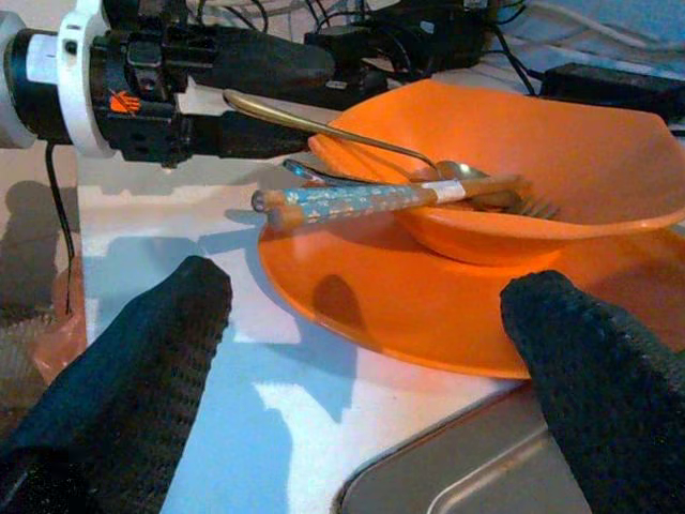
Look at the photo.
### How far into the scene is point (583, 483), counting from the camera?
7.2 centimeters

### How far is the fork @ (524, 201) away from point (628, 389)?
21.2 centimeters

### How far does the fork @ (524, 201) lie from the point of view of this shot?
25.7 centimeters

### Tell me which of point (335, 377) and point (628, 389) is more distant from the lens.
Point (335, 377)

